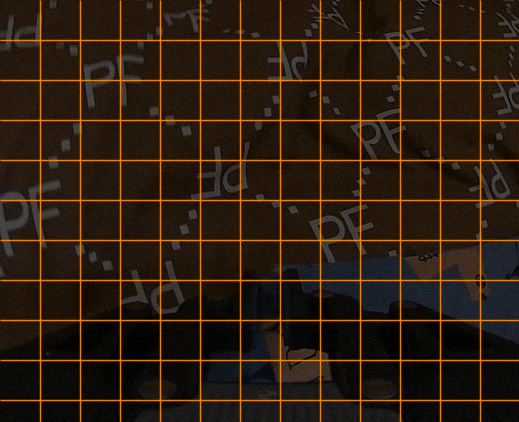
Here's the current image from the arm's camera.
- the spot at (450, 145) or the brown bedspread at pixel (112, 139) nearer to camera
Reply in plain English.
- The brown bedspread at pixel (112, 139) is nearer.
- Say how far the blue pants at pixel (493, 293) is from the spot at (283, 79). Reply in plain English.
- My estimate is 16.9 cm.
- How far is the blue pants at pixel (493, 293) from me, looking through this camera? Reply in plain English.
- The blue pants at pixel (493, 293) sits about 17.9 cm away.
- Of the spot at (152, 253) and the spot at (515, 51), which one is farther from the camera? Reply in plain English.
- That's the spot at (515, 51).
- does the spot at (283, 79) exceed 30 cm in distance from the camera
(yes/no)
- no
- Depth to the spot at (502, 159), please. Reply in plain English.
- Depth: 20.0 cm.
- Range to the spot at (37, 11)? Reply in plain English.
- Roughly 16.1 cm from the viewpoint.
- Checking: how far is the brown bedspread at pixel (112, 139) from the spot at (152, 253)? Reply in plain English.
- Roughly 5.6 cm.
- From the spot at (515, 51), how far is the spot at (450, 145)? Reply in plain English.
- 10.8 cm or so.
